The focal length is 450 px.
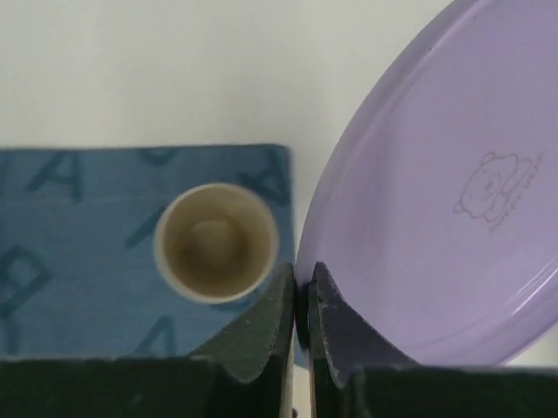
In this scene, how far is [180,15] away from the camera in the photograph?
0.489 m

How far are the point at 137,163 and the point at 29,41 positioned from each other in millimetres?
159

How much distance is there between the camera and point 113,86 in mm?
467

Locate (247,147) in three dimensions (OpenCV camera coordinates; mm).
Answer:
(-33, -65, 480)

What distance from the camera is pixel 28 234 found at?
434mm

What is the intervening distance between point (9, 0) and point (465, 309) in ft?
1.652

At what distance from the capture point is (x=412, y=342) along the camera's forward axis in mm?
214

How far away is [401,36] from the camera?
534mm

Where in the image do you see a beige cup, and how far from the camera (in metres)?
(216, 242), 0.461 metres

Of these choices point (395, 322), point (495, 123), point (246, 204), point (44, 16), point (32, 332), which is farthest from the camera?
point (44, 16)

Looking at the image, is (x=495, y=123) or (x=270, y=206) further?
(x=270, y=206)

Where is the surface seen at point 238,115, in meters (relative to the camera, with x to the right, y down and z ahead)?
(-0.043, -0.100, 0.485)

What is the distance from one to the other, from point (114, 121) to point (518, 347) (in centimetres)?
40.7

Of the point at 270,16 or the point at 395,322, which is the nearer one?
the point at 395,322

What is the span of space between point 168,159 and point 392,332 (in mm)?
327

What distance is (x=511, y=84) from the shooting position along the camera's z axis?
6.09 inches

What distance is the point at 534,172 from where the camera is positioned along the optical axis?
0.190 meters

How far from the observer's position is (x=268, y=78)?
0.496 metres
